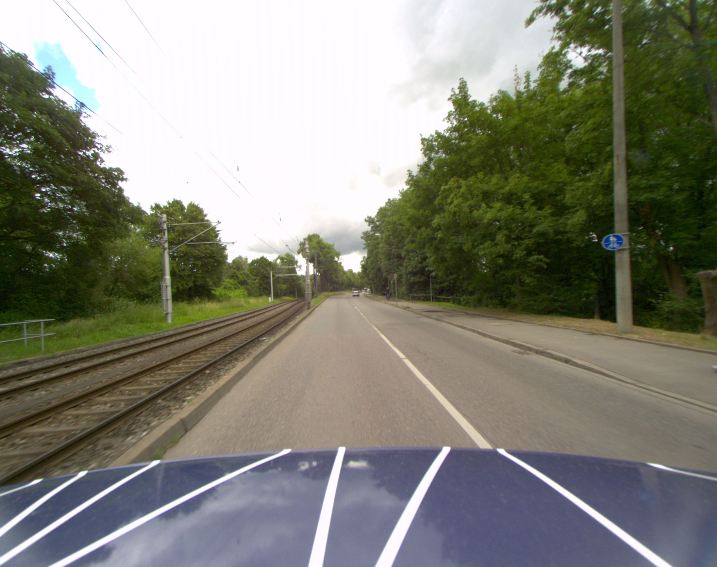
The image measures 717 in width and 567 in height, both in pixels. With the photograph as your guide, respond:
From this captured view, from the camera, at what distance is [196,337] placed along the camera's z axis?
14.0 meters

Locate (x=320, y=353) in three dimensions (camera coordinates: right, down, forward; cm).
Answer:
(-102, 187, 824)

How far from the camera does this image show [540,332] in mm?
10917

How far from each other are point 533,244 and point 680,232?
14.1ft

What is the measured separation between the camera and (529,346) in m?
8.79

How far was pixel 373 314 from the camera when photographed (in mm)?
22217

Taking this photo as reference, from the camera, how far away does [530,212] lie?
12590 mm

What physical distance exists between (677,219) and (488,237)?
5945 mm

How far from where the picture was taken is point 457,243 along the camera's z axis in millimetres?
16088

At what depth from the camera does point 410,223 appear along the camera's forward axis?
59.1 feet

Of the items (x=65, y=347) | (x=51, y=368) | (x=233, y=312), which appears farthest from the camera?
(x=233, y=312)

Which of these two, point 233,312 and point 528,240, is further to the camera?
point 233,312

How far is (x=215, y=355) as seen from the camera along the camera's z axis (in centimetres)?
1035

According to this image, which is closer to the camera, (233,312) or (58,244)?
(58,244)

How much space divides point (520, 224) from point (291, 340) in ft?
33.4

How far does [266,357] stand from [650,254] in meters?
13.3

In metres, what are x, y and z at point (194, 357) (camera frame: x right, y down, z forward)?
(-5.33, 2.39, 9.69)

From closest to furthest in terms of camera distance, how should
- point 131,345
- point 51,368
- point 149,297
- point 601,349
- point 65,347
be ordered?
point 601,349 < point 51,368 < point 65,347 < point 131,345 < point 149,297

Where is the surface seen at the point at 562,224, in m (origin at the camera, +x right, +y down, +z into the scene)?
(8.72, -2.52, 13.83)

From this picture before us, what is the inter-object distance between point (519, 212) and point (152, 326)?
19.6 m

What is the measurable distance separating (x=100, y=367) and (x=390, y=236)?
3871 centimetres

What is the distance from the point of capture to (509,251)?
1274 cm

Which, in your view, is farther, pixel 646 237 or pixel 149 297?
pixel 149 297
